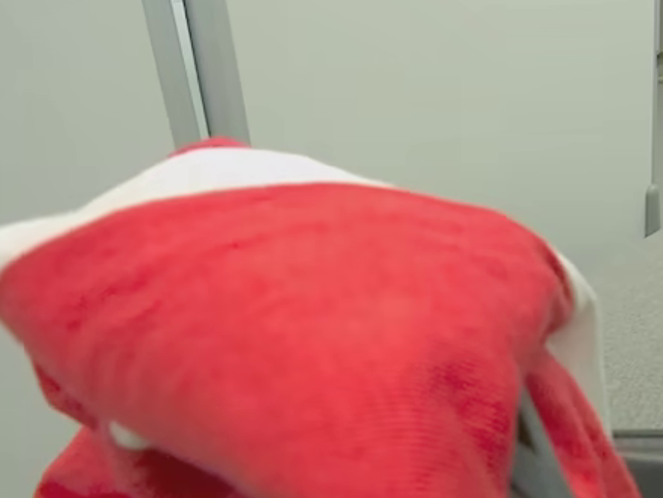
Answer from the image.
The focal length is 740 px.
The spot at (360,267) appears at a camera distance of 0.079 meters.
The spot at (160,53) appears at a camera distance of 0.701 meters.
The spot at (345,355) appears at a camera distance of 0.069 meters.
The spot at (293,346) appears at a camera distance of 0.071 meters.
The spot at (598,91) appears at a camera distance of 1.206 meters.
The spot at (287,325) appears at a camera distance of 0.073 meters.
